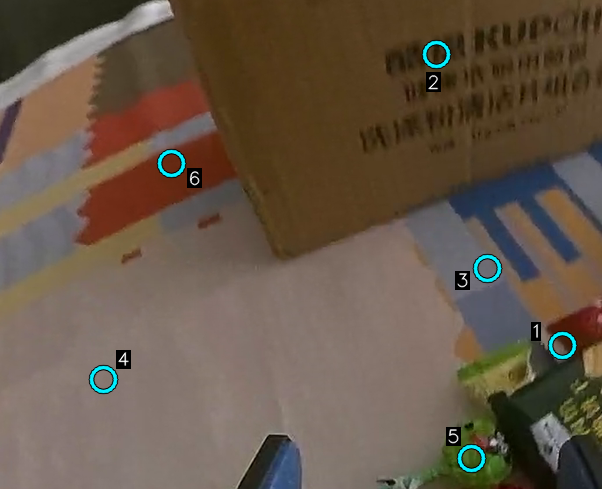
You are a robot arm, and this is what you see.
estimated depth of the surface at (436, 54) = 7.9 inches.
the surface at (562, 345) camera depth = 7.6 inches.
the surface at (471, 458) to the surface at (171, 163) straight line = 10.7 inches.
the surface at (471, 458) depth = 6.4 inches.
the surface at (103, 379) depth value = 10.0 inches.
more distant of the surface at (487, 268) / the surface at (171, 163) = The surface at (171, 163).
